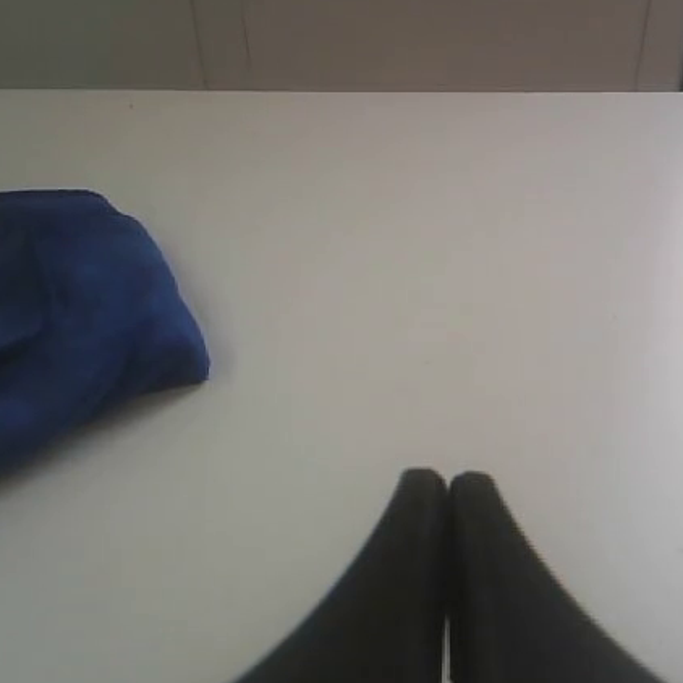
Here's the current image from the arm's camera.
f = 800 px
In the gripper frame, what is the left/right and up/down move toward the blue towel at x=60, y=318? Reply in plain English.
The in-plane displacement from the gripper axis to the blue towel at x=60, y=318 amounts to 17.8 centimetres left and 6.0 centimetres down.

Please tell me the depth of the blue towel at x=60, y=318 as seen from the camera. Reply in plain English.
The blue towel at x=60, y=318 lies at roughly 38.0 centimetres from the camera.

